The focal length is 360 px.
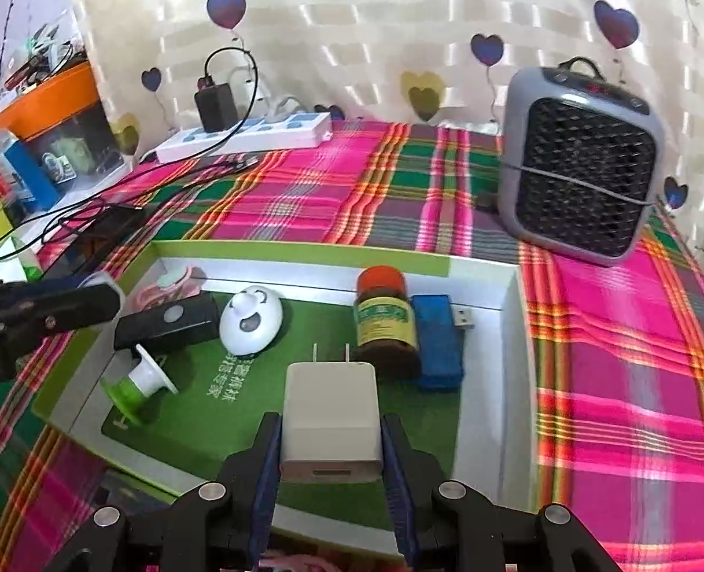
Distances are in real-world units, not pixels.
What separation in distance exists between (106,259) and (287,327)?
0.728 ft

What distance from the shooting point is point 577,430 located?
14.0 centimetres

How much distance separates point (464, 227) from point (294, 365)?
0.184 meters

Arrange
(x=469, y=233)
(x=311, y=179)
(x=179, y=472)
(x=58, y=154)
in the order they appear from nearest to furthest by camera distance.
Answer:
(x=179, y=472)
(x=469, y=233)
(x=311, y=179)
(x=58, y=154)

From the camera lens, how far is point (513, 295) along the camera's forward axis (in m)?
0.172

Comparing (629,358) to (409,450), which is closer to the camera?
(409,450)

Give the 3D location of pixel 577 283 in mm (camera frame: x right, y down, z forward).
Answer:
(156, -7, 211)

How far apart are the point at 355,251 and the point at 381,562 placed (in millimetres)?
152

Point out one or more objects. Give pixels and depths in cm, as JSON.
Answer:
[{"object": "bottle", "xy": [383, 316], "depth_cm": 16.0}]

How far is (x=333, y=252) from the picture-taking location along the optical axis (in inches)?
7.76

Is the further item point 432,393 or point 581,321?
point 581,321

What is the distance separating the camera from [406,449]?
0.301 feet

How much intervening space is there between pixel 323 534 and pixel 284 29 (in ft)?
1.741

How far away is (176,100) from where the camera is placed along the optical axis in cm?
50.6

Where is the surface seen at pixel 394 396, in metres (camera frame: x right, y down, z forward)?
(0.021, 0.052, 0.163)

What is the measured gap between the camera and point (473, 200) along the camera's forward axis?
29.3 cm

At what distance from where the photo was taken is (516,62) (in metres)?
0.345

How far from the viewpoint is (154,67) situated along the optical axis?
448 millimetres
